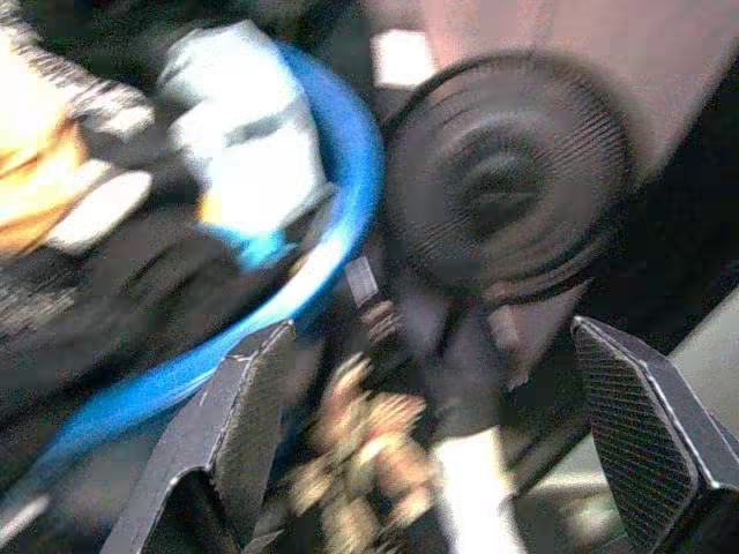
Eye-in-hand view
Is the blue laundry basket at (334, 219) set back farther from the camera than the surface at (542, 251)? no
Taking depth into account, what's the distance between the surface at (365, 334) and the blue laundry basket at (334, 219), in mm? 165 mm
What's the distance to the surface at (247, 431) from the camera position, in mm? 81 mm
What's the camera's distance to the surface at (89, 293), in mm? 199 mm
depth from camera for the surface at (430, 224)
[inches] 24 in
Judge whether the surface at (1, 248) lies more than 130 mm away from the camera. yes
